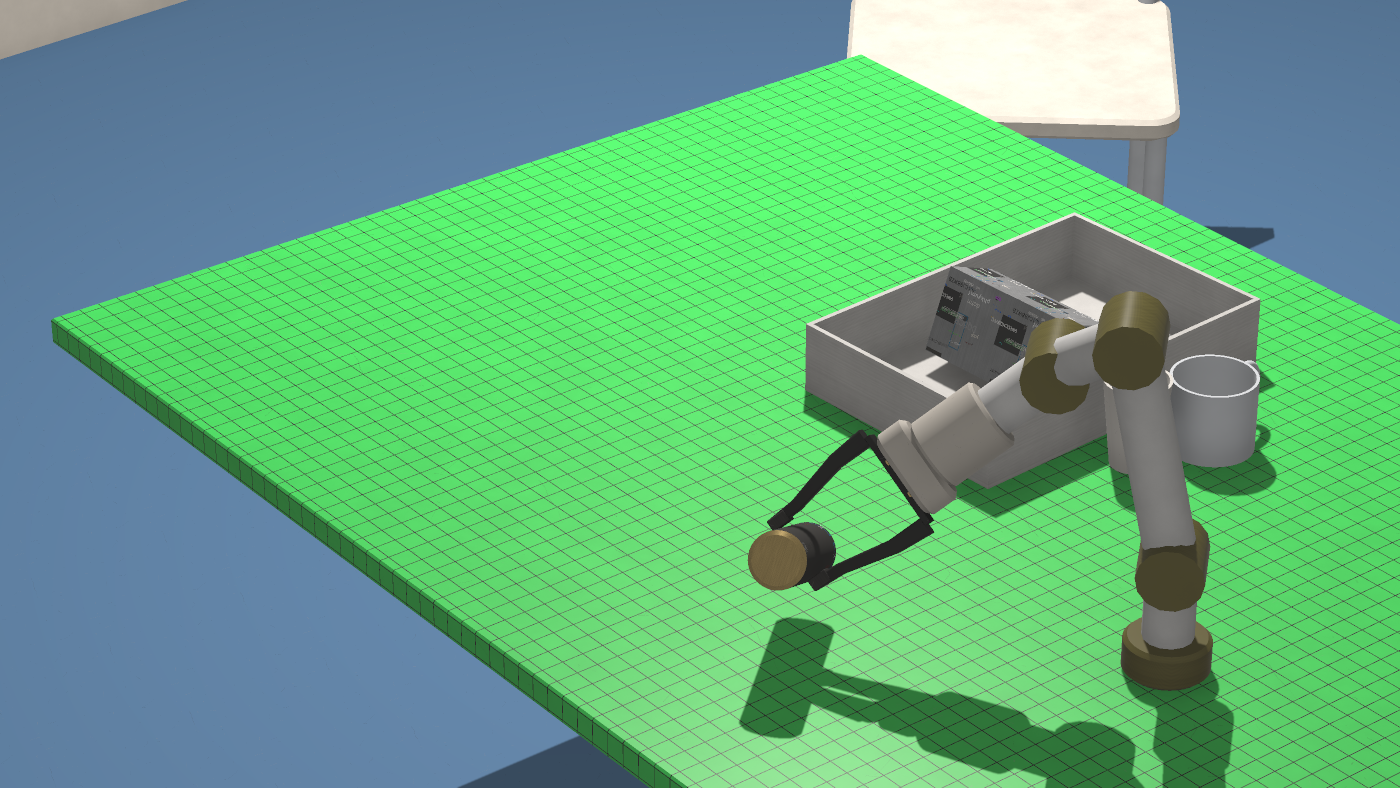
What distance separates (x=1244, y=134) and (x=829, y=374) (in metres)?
2.382

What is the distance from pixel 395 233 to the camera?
4223mm

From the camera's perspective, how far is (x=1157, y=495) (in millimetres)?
3359

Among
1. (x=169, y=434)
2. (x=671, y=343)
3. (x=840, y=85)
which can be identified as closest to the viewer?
(x=671, y=343)

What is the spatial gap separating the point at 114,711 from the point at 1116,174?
78.57 inches

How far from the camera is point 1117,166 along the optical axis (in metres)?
6.013

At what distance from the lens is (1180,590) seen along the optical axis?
3.389 m

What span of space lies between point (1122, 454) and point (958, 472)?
0.380m

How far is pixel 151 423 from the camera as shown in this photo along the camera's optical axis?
5312mm

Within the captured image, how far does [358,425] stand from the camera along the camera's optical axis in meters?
3.854

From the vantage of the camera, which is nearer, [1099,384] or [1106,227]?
[1099,384]

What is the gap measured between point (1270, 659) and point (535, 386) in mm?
841

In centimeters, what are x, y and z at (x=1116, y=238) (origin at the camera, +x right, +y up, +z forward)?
(43.2, 16.1, 405.3)

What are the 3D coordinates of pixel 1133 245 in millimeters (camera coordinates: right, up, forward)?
(447, 153, 4036)

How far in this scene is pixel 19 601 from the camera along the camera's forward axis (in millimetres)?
4914

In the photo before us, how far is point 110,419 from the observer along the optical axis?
5322 mm

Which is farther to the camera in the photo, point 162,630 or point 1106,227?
point 162,630

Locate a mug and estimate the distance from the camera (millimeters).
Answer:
[1215,409], 3749 millimeters
